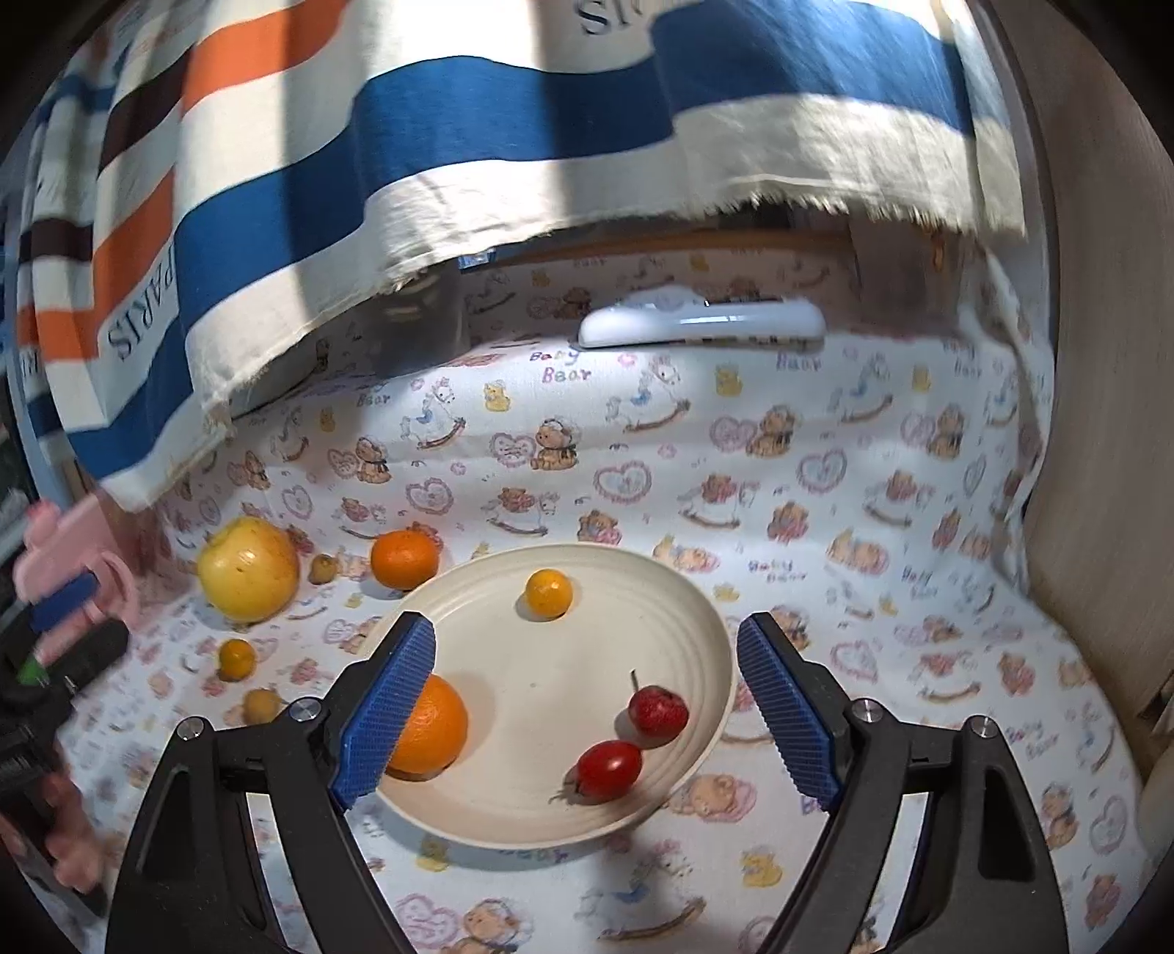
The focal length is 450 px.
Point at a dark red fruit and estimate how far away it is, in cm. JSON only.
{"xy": [609, 766], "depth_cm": 15.0}
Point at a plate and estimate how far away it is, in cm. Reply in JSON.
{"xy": [544, 690], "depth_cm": 21.1}
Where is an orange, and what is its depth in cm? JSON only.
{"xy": [434, 737], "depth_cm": 15.9}
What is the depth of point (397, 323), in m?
0.268
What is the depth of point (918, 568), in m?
0.264
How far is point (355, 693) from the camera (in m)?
0.074
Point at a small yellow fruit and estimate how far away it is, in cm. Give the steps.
Position in the image: (548, 591)
Endpoints: (549, 569), (549, 618)
Size in the image = 618 - 569 = 49 px
Real size ≈ 2.9 cm
Depth = focal length × real size / size in the image = 450 × 2.9 / 49 = 26.6 cm
